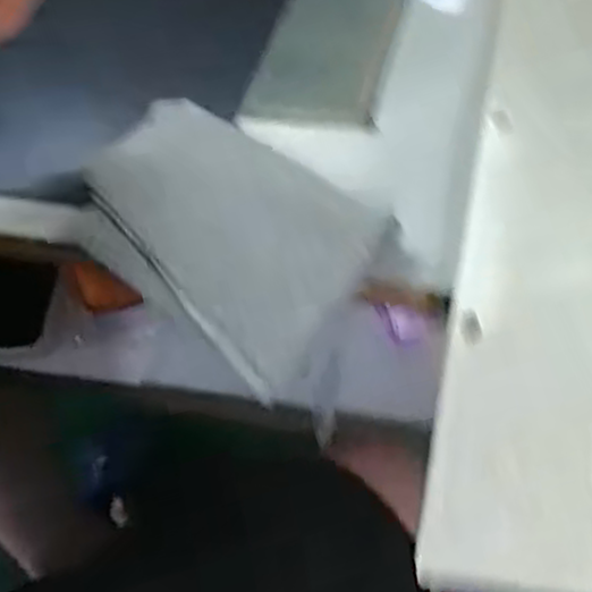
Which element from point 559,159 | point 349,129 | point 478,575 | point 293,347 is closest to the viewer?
point 478,575

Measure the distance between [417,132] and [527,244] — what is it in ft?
0.414

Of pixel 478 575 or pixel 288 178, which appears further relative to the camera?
pixel 288 178

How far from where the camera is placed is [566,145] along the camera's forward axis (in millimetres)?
307

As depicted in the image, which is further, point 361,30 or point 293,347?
point 361,30

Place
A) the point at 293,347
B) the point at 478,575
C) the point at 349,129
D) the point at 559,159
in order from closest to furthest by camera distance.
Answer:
the point at 478,575 → the point at 559,159 → the point at 293,347 → the point at 349,129

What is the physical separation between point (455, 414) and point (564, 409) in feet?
0.111

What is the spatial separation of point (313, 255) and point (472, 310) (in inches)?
3.26

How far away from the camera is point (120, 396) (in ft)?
1.921

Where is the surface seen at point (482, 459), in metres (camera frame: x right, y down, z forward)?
(0.057, 0.049, 0.268)

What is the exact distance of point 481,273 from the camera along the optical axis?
289 mm

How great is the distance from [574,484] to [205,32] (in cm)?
81.9

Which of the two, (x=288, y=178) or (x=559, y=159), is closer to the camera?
(x=559, y=159)

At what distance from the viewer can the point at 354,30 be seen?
431 millimetres

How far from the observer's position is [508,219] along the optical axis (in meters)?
0.295

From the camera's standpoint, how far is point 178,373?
56.8cm

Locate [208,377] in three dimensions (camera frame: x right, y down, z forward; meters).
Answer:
(-0.051, 0.047, 0.562)

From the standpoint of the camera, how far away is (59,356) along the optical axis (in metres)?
0.586

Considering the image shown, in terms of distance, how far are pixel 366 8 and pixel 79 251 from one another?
0.604 ft

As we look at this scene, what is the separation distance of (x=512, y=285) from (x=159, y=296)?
15.1 cm

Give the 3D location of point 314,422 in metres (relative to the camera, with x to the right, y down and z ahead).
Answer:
(0.013, 0.072, 0.531)

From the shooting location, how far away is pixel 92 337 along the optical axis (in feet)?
1.916

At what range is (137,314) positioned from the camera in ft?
1.906
